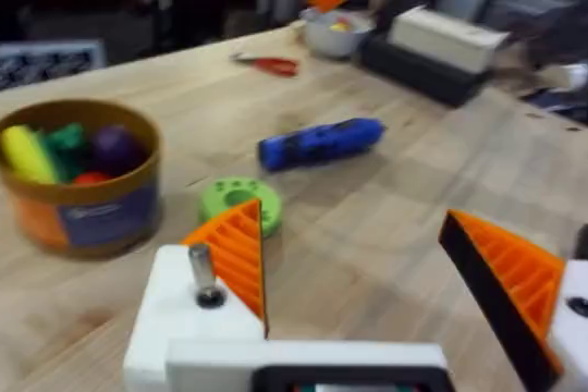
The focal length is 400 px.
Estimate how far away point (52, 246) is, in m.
0.352
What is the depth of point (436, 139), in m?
0.643
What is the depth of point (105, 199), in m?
0.312
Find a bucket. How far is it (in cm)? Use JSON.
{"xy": [85, 221], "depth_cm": 32.2}
